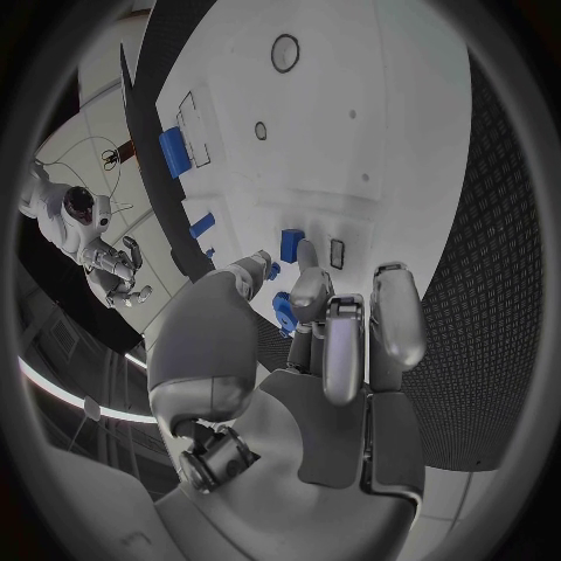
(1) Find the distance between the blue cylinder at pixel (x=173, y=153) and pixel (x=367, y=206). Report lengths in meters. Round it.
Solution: 0.25
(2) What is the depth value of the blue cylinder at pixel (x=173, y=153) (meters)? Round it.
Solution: 0.17
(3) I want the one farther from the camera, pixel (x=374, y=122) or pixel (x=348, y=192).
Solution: pixel (x=348, y=192)
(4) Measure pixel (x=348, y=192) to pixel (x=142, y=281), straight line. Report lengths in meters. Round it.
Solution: 1.94
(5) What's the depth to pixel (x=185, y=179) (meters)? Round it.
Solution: 0.24
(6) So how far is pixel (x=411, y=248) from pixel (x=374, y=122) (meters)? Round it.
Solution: 0.07
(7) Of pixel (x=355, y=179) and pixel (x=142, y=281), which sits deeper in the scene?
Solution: pixel (x=142, y=281)
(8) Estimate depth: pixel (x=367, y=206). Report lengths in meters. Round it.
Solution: 0.09
